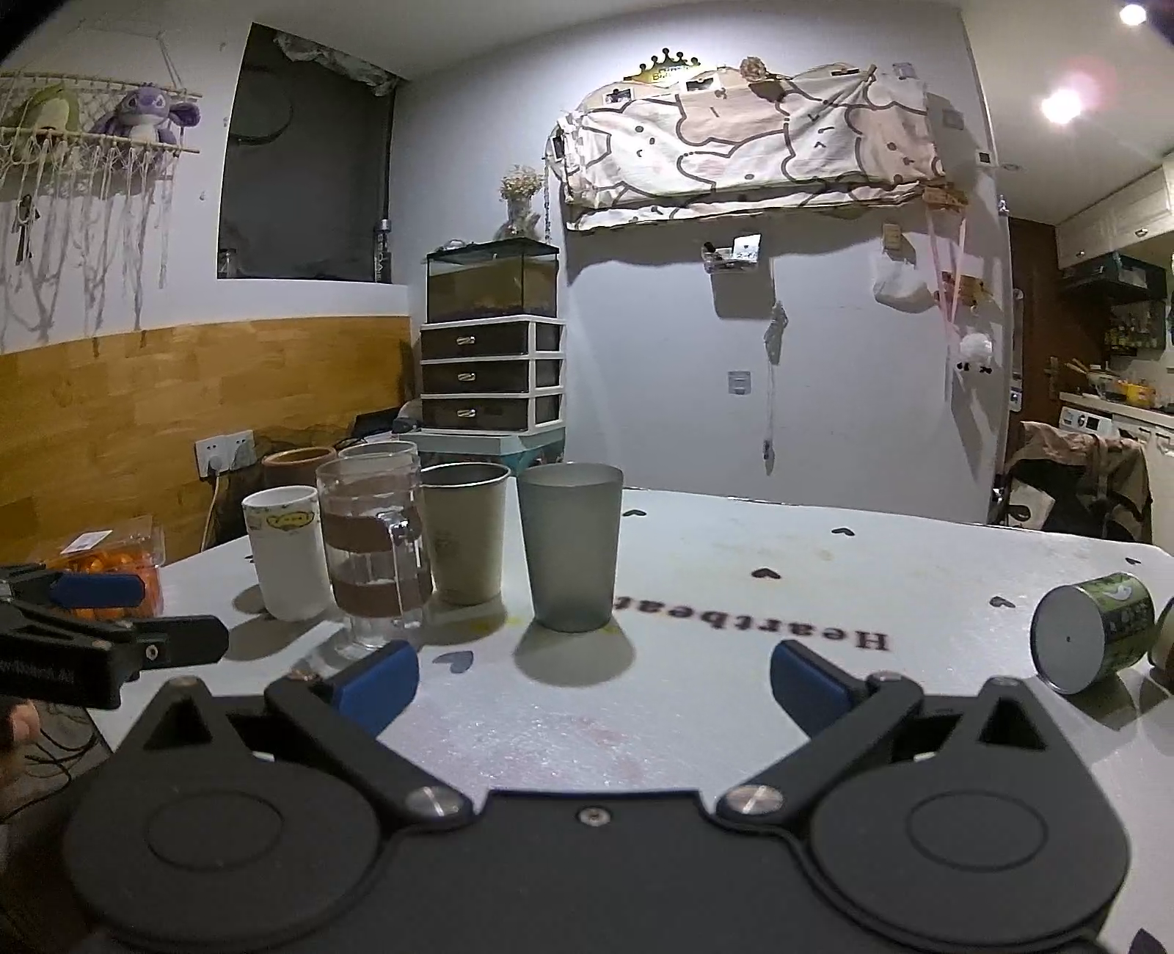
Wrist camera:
1. Hey, how wide's the grey tumbler at (x=569, y=505) in centimeters?
6.5 centimeters
2. Let me know the length of the grey tumbler at (x=569, y=505). (in centimeters)
12.4 centimeters
3. What distance separates the white cup at (x=283, y=518) from the grey tumbler at (x=569, y=505) in centimeters?
21.2 centimeters
